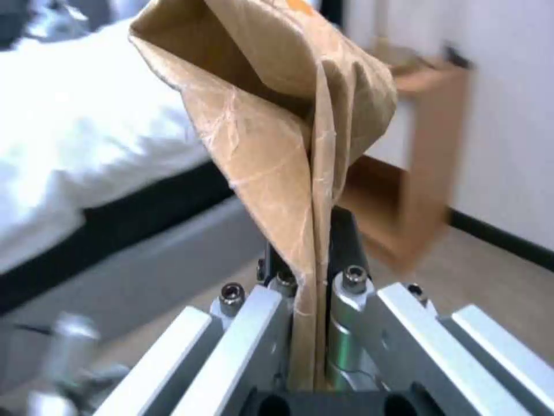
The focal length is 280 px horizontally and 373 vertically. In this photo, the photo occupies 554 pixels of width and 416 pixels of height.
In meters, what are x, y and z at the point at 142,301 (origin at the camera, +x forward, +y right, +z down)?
(0.861, -0.415, 0.217)

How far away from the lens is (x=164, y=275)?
2.918ft

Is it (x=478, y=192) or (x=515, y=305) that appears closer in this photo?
(x=515, y=305)

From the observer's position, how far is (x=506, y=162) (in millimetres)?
819

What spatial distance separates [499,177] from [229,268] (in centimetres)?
84.6

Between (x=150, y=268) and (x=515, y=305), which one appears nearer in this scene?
(x=515, y=305)

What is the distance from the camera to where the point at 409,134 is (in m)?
0.970

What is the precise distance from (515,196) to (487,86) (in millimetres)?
259

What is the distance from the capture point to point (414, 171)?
100.3 centimetres

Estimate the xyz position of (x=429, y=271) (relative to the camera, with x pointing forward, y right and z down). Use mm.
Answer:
(791, 427, 134)

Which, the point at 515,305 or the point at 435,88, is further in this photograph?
the point at 435,88

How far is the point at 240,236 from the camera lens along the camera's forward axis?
956mm

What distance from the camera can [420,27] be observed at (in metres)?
0.873

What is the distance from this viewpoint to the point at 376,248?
87.9 centimetres

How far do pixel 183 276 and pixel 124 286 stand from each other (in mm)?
167

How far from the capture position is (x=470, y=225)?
901 mm

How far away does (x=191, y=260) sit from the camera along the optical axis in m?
0.913

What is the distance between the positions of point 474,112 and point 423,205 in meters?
0.268

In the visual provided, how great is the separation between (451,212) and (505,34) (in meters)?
0.414

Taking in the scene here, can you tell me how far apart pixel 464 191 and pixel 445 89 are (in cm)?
26.0

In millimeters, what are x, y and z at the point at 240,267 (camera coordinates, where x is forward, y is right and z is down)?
(877, -117, 138)
